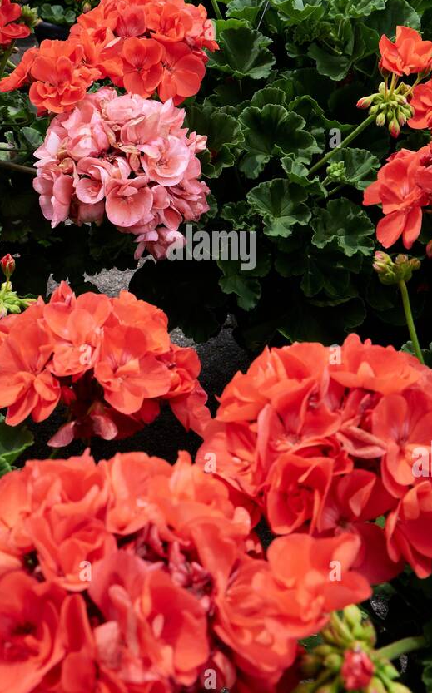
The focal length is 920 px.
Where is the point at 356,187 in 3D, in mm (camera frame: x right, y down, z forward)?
(328, -371, 2126)

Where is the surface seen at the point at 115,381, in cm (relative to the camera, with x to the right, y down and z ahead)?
(-13, 4, 116)

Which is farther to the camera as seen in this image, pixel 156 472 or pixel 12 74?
pixel 12 74

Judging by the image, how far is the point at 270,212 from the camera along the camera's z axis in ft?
7.04

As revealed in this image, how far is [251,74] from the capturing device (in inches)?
93.0

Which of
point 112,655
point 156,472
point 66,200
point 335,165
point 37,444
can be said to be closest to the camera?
point 112,655

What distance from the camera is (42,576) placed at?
2.92 ft

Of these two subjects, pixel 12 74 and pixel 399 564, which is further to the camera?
pixel 12 74

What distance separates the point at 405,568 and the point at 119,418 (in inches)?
16.4

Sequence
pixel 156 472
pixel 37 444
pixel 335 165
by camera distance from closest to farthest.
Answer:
pixel 156 472 < pixel 335 165 < pixel 37 444

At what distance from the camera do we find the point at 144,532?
34.9 inches

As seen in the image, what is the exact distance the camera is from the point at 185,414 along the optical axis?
1.28 metres

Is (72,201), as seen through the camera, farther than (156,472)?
Yes

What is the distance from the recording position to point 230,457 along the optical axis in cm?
104

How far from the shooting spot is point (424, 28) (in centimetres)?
252

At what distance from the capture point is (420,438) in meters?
1.01

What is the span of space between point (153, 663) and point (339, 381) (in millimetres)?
370

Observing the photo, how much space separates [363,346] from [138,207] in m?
0.77

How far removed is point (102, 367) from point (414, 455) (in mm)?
401

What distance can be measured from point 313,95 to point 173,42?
2.22 feet

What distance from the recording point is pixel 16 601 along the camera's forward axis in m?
0.84

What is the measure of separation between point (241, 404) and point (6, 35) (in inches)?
59.3

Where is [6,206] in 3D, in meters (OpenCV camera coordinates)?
(-0.49, -0.33, 2.13)
